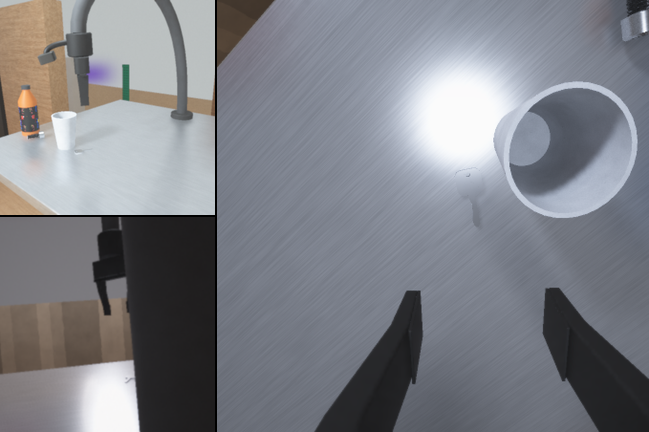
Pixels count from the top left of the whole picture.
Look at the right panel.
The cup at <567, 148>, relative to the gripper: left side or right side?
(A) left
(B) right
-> B
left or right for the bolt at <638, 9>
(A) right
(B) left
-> A
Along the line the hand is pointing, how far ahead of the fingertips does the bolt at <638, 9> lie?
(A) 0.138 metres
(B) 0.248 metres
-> A
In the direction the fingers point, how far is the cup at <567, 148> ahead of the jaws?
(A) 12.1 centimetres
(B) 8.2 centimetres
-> A
